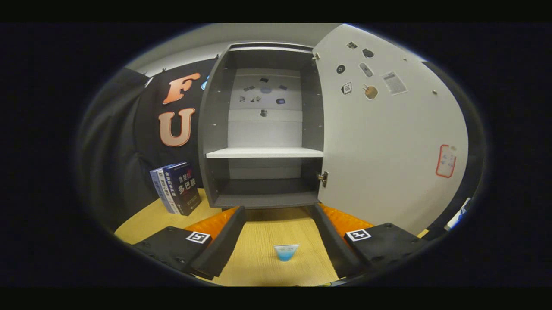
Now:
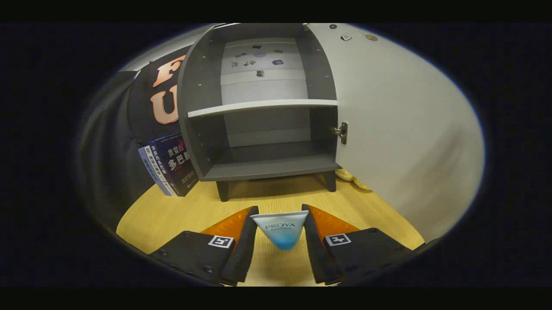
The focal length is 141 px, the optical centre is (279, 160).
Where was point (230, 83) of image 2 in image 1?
[236, 119]
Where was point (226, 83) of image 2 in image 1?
[233, 119]
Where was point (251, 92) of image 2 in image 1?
[253, 132]
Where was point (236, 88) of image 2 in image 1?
[241, 125]
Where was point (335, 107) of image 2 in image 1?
[321, 159]
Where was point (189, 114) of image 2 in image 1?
[207, 155]
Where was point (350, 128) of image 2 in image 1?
[329, 177]
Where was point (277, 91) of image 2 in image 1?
[275, 133]
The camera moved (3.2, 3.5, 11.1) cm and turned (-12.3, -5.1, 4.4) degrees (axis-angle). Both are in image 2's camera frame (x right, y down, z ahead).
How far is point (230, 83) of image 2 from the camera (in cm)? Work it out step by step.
Match in image 1: (236, 119)
Lens distortion: too large to triangulate
Depth ~ 48.1 cm
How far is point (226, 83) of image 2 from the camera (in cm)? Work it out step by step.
Match in image 1: (233, 119)
Lens distortion: too large to triangulate
Depth ~ 47.8 cm
